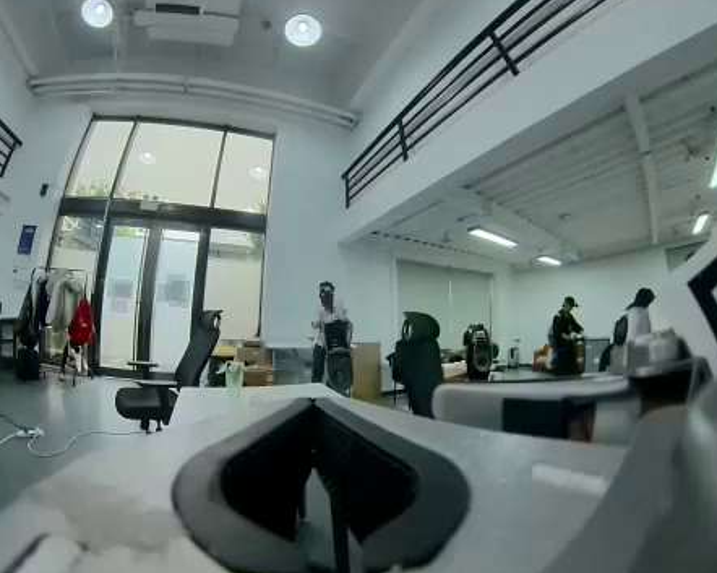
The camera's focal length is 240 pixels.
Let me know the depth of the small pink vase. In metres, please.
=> Small pink vase not found
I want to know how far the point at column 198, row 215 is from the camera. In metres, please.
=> 3.16
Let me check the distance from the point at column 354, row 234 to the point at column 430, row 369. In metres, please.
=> 2.74
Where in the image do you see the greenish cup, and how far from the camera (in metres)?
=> column 232, row 374, 0.94 metres
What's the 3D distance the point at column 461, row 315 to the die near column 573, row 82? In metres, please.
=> Not visible
